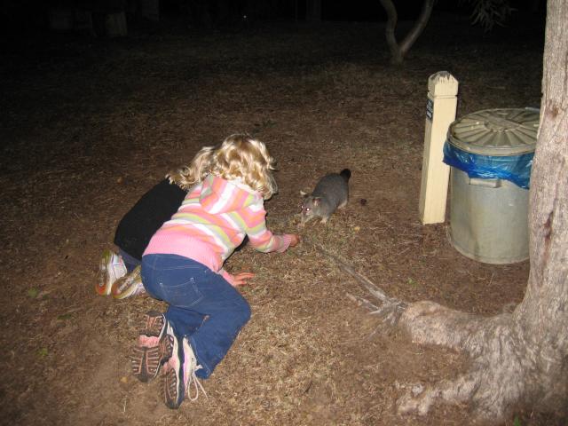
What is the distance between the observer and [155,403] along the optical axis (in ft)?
9.86

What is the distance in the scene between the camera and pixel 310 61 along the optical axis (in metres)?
10.6

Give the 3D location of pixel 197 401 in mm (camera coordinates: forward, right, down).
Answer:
(2996, -579, 1262)

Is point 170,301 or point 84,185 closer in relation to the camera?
point 170,301

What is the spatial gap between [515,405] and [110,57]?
39.6 feet

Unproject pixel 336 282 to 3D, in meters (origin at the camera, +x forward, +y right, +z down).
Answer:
(3.87, 0.46, 0.60)

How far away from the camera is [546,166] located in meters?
2.34

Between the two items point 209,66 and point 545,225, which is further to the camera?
point 209,66

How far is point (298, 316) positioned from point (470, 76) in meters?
7.17

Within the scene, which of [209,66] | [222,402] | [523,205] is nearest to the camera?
[222,402]

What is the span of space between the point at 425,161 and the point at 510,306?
4.79 feet

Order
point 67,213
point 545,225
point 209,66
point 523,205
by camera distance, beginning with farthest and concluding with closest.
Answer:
point 209,66
point 67,213
point 523,205
point 545,225

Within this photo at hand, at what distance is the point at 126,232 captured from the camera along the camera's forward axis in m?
3.71

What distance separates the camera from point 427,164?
162 inches

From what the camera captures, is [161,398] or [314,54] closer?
[161,398]

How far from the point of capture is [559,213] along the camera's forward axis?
91.1 inches

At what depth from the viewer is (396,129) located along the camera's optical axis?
22.1 feet

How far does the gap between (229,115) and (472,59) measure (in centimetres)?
579

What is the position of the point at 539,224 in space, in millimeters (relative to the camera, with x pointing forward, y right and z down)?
(2439, 1390, 65)

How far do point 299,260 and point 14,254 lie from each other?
2921mm

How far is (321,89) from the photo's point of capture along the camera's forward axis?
28.4 ft

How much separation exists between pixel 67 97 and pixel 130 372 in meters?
7.52

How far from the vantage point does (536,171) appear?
242cm
